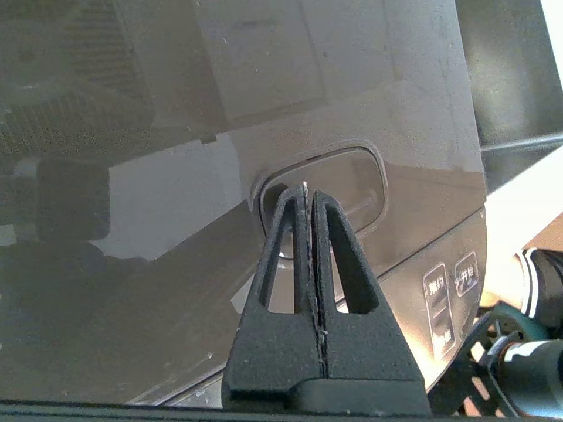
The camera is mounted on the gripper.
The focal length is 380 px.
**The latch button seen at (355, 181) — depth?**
Roughly 16.1 centimeters.

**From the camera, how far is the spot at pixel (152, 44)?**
Roughly 11.6 centimeters.

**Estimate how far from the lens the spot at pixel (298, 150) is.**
Roughly 14.3 centimeters.

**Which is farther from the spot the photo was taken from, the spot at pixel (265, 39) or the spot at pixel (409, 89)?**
The spot at pixel (409, 89).

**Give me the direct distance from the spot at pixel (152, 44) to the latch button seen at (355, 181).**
Roughly 9.2 centimeters.

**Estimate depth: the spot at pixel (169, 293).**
Roughly 11.7 centimeters.

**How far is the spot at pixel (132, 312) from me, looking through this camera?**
Roughly 11.1 centimeters.

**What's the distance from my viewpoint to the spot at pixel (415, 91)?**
Roughly 18.4 centimeters.

